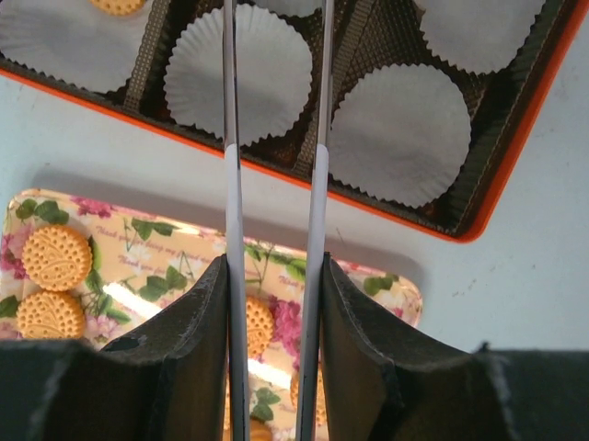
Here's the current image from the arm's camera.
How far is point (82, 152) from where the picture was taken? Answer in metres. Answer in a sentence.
Along the camera's viewing axis, point (82, 152) is 0.272 m out.

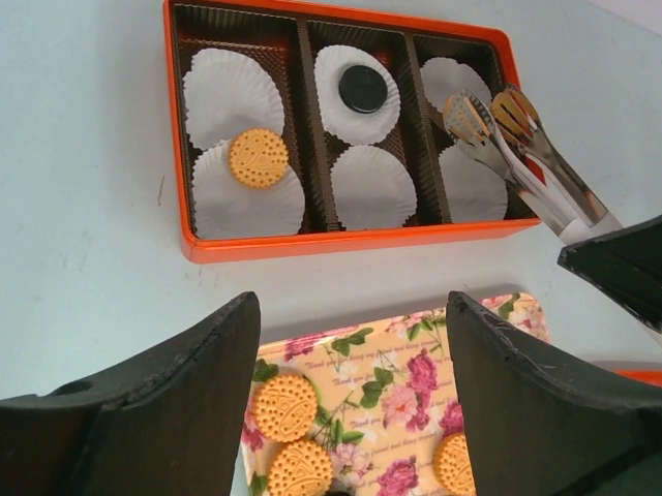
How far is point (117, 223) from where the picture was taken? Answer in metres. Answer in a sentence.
Along the camera's viewing axis, point (117, 223) is 0.335 m out.

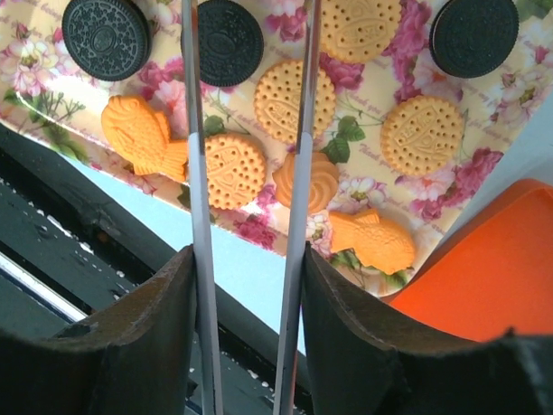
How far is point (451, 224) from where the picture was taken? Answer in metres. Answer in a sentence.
Along the camera's viewing axis, point (451, 224) is 0.260 m out.

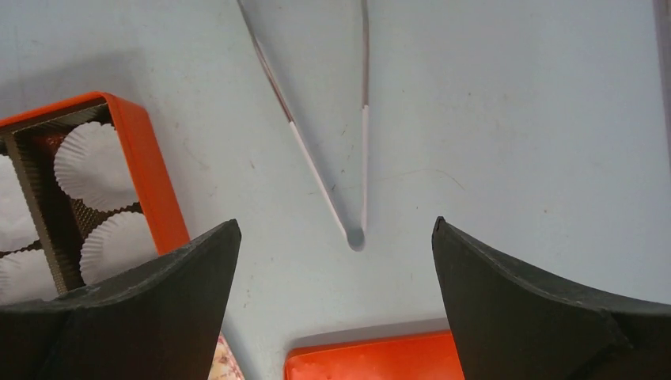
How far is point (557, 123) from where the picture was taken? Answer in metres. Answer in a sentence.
Along the camera's viewing axis, point (557, 123) is 0.365 m out.

